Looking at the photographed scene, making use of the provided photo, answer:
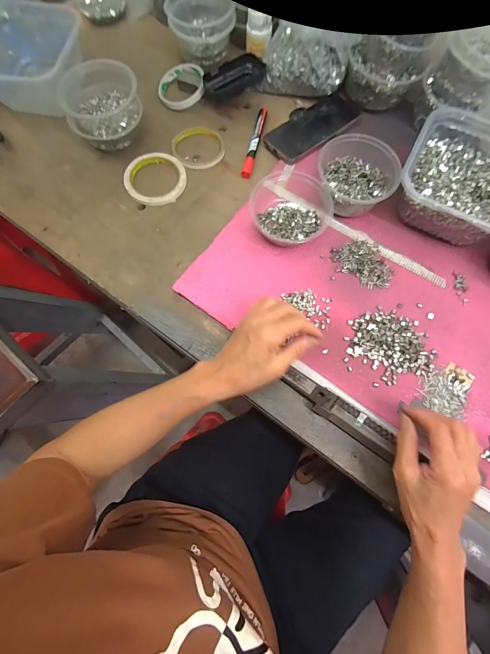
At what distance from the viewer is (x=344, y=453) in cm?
36.4

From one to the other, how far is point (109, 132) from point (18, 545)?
0.525 meters

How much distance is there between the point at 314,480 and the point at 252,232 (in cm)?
86.6

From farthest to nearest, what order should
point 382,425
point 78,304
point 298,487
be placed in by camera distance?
point 298,487, point 78,304, point 382,425

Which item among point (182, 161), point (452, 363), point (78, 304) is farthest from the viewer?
point (78, 304)

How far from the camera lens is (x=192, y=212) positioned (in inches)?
18.08

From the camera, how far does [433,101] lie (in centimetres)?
44.9

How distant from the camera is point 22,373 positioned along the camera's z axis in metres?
0.427

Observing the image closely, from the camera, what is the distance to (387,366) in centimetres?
38.0

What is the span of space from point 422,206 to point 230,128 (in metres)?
0.346

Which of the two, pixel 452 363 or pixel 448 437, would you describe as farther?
pixel 452 363

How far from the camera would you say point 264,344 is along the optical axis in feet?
1.010

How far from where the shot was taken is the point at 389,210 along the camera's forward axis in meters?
0.445

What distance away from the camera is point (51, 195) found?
1.496 ft

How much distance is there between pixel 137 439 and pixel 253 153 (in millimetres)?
460

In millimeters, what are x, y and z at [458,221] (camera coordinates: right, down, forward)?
(284, -139, 384)

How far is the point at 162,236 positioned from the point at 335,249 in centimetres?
26.3

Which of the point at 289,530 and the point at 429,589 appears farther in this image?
the point at 289,530

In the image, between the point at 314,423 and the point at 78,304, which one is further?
the point at 78,304

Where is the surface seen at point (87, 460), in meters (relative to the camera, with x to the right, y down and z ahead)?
(-0.164, 0.138, 0.301)

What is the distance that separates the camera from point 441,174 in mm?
408

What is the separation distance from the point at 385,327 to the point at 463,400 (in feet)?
0.423

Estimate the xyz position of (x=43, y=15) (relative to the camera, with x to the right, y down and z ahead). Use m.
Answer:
(-0.397, -0.613, 0.570)
